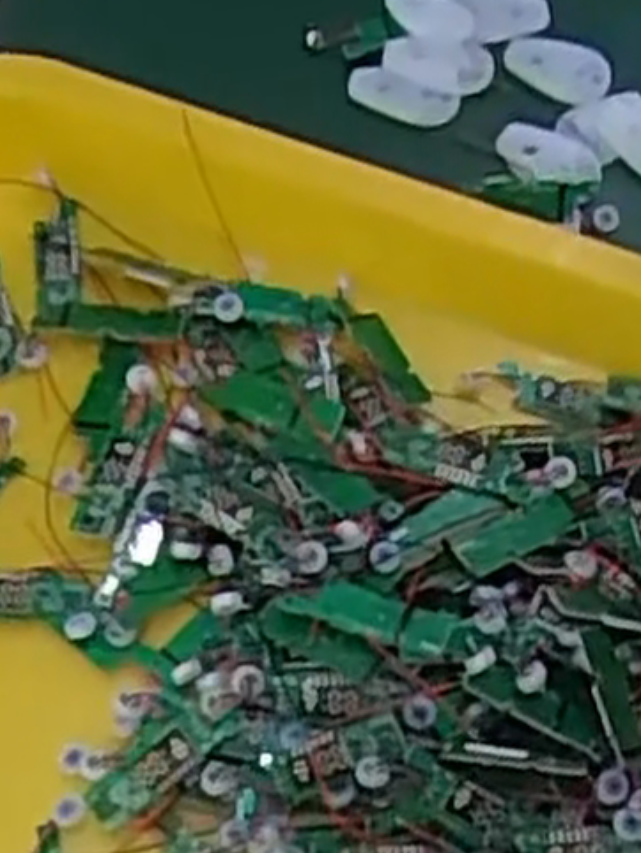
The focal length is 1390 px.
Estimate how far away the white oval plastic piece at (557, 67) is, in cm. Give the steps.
Edges: (502, 58), (611, 85)
Physical span: about 3.7 cm
Span in pixels = sqrt((611 - 502)^2 + (85 - 58)^2) = 112 px
Distance = focal length * physical span / span in pixels = 1390 * 3.7 / 112 = 45.9 cm
